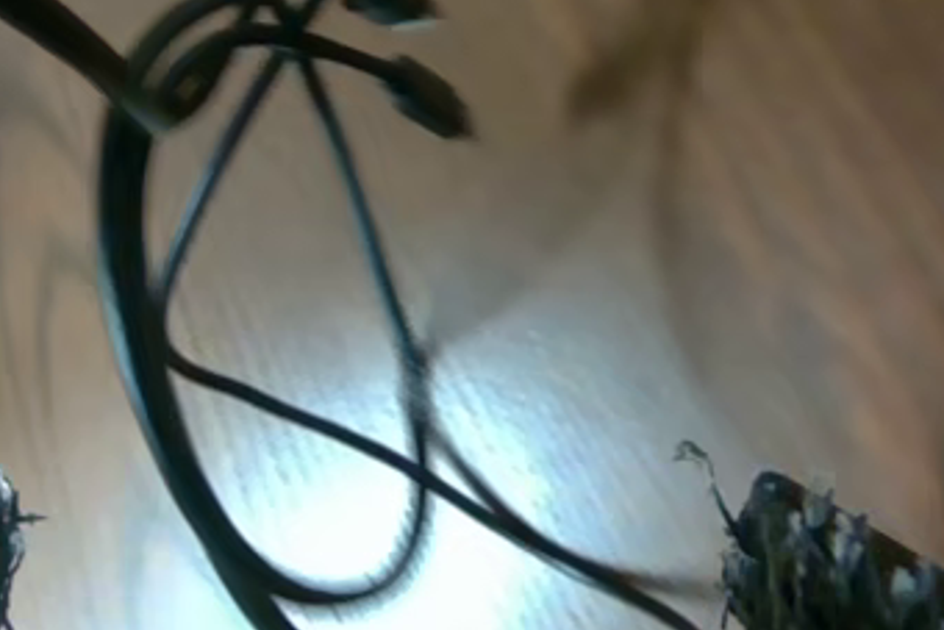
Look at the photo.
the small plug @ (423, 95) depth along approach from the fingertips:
21.4 cm
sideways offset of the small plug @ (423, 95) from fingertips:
right: 2.6 cm
